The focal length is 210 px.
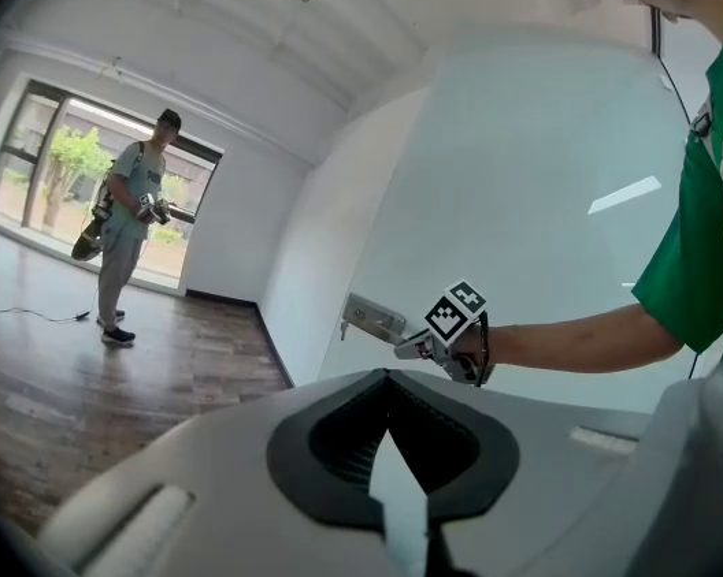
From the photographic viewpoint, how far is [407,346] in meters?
0.384

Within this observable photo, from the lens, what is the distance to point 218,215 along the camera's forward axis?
2.311 metres

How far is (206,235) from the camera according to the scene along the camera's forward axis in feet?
7.574

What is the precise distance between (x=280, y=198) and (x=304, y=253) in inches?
47.02

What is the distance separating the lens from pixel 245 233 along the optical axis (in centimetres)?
255.0

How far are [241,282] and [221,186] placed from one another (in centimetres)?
128.6

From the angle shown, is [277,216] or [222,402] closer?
[222,402]

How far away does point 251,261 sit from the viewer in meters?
2.694

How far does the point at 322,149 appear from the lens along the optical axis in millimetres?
2537

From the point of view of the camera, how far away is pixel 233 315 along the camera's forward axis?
2.466 meters

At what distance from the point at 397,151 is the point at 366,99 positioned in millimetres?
1709

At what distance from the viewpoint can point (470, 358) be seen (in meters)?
0.298

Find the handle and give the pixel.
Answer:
(371,320)

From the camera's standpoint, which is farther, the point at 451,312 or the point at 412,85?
the point at 412,85

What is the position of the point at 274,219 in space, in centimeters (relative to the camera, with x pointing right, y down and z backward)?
(-121.4, -93.2, -268.0)

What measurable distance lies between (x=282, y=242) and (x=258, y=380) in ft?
5.687

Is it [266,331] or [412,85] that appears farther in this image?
[266,331]

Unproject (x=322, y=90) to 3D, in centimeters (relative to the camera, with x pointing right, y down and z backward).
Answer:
(-65.5, -280.7, -221.3)
